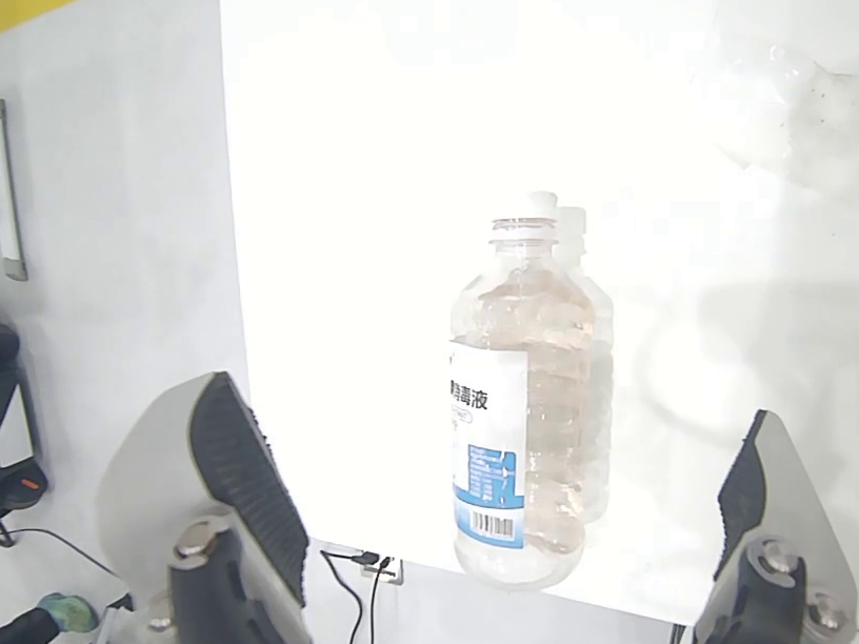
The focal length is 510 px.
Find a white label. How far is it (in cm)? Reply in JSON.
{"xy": [487, 384], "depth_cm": 21.1}
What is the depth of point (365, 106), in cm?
27.0
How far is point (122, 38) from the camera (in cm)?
106.4
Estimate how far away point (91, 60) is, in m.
1.107
